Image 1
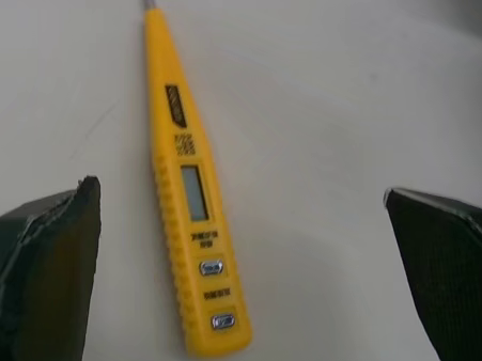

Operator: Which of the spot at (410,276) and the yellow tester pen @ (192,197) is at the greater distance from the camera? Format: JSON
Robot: {"estimate": "yellow tester pen @ (192,197)"}
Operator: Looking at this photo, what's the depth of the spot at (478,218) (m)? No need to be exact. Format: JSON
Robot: {"estimate_m": 0.07}
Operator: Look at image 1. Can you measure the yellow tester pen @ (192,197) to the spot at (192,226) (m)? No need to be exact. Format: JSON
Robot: {"estimate_m": 0.01}
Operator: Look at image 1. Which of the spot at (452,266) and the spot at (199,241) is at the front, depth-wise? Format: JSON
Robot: {"estimate": "spot at (452,266)"}
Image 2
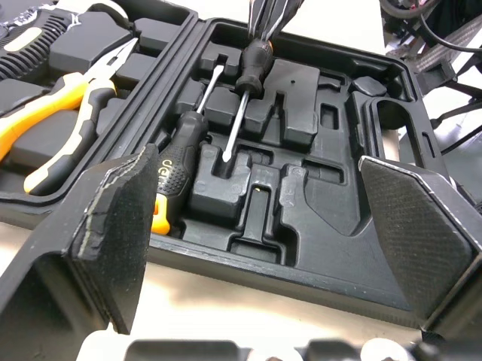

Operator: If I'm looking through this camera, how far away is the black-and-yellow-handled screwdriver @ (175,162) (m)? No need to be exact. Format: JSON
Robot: {"estimate_m": 0.16}
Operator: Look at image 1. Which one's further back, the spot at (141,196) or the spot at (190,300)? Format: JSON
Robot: {"estimate": "spot at (141,196)"}
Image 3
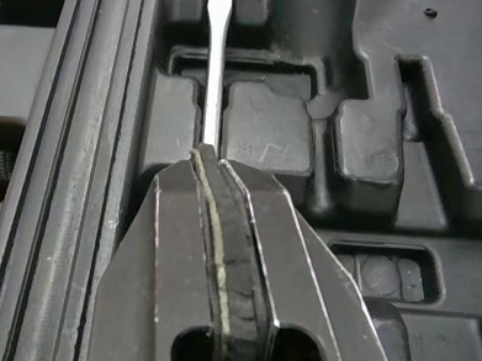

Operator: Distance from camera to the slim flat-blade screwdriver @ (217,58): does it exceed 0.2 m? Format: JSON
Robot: {"estimate": false}
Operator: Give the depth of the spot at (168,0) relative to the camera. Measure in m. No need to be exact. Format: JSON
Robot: {"estimate_m": 0.14}
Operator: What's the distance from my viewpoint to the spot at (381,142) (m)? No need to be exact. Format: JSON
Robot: {"estimate_m": 0.12}
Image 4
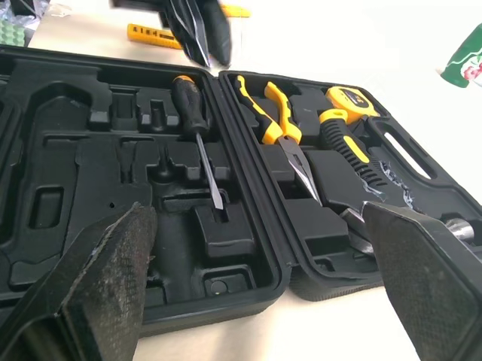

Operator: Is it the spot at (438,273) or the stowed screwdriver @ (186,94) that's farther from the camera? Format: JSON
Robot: {"estimate": "stowed screwdriver @ (186,94)"}
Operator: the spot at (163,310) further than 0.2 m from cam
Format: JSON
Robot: {"estimate": false}
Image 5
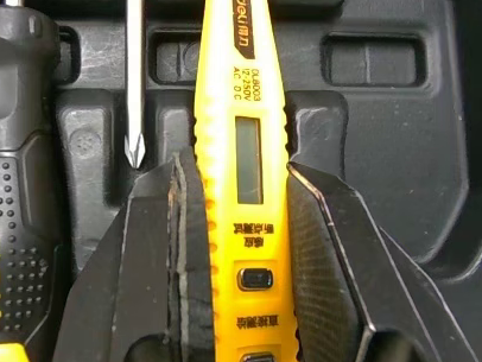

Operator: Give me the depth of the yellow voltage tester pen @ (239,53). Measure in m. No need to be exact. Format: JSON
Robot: {"estimate_m": 0.10}
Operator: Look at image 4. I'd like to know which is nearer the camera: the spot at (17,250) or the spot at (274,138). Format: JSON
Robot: {"estimate": "spot at (17,250)"}
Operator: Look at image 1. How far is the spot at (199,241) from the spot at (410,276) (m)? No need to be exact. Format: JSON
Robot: {"estimate_m": 0.07}
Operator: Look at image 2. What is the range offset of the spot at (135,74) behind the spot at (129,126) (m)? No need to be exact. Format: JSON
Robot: {"estimate_m": 0.03}
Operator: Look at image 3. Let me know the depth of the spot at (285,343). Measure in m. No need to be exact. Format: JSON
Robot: {"estimate_m": 0.06}
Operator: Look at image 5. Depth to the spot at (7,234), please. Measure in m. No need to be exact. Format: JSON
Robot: {"estimate_m": 0.09}
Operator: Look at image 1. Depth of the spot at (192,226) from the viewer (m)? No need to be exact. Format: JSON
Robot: {"estimate_m": 0.14}
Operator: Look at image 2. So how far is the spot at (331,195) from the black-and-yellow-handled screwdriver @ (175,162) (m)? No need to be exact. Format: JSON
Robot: {"estimate_m": 0.10}
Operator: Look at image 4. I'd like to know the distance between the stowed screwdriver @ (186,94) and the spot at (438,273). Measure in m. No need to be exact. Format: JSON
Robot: {"estimate_m": 0.23}
